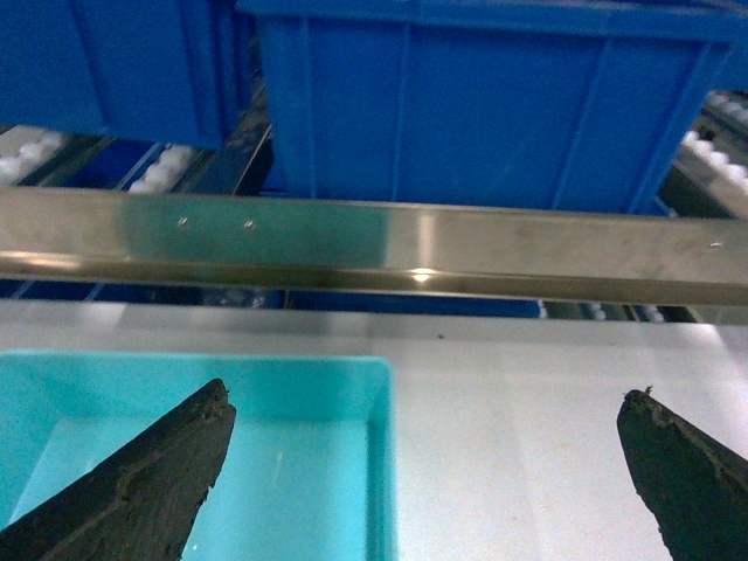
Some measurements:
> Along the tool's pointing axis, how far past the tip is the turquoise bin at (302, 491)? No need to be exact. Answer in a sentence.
To be level with the turquoise bin at (302, 491), the gripper must still advance 18 centimeters.
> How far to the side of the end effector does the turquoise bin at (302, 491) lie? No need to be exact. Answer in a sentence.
Lining my fingers up with the turquoise bin at (302, 491) takes a sideways move of 8 centimeters to the left.
